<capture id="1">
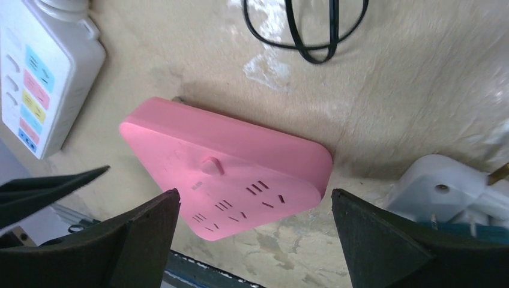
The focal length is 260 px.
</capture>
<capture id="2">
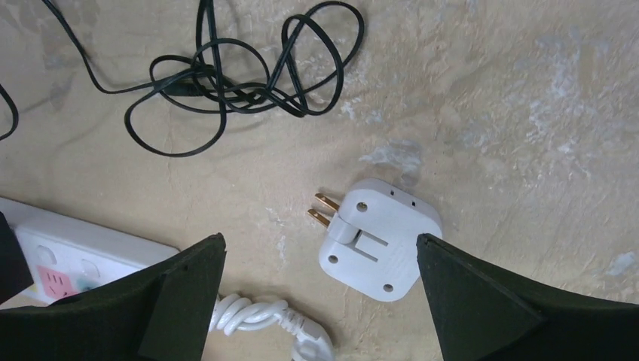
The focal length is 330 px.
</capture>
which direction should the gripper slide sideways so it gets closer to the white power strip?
left
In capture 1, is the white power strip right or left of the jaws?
left
